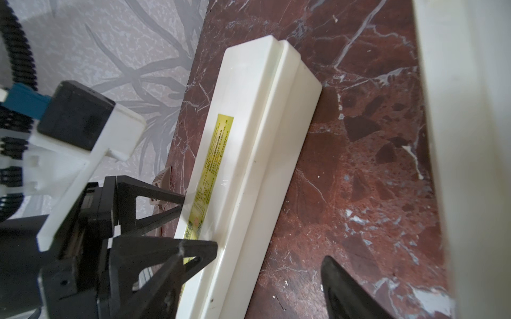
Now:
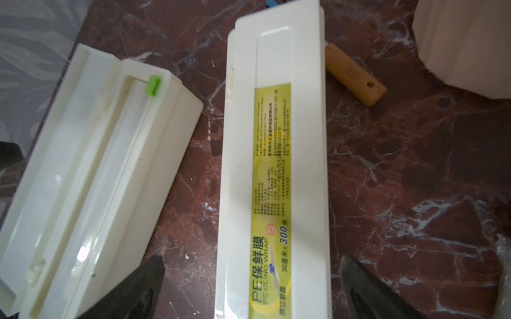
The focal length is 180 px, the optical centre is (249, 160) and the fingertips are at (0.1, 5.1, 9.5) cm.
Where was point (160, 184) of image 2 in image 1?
[280, 183]
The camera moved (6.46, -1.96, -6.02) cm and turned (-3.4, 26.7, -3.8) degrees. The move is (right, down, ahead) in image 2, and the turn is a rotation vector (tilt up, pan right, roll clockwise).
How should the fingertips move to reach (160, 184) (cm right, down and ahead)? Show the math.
Match in image 1: (280, 183)
Lens distortion: small
With the camera's turn undone = (280, 183) rotated by (3.4, -26.7, 3.8) degrees = (193, 172)
Shift in x = 193 - 160 = 33 px
Pixels from centre = 193 - 249 = -56 px
Depth = (focal length · move right - pixels from centre · move ahead) / shift = (180 · 6.46 - (-56) · (-6.02)) / 33 = (1162.8 - 337.12) / 33 = 825.68 / 33 = 25.0 cm
Right of the camera ≈ -12.3 cm
Down from the camera ≈ 3.1 cm
From the fingertips = (right, down, depth) - fingertips = (-12.3, 3.1, 25.0) - (0.1, 5.1, 9.5) = (-12.4, -2.0, 15.5) cm
Between the fingers? no
